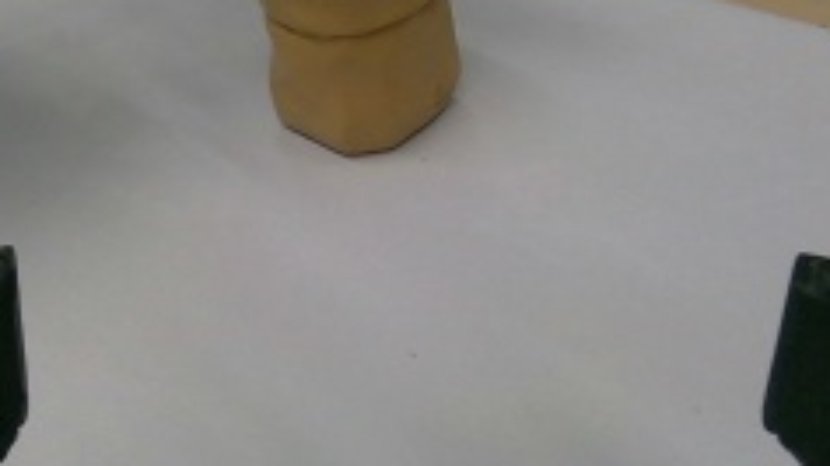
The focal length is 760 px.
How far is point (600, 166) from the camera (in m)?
0.302
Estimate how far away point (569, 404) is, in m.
0.223
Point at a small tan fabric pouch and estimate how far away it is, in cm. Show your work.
Pixel: (365, 64)
Edges: (273, 48), (454, 27)
Span in pixels = √((454 - 273)² + (48 - 27)²) = 182 px
True span ≈ 7.5 cm
Depth = focal length · true span / span in pixels = 760 · 7.5 / 182 = 31.3 cm
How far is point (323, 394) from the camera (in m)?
0.237
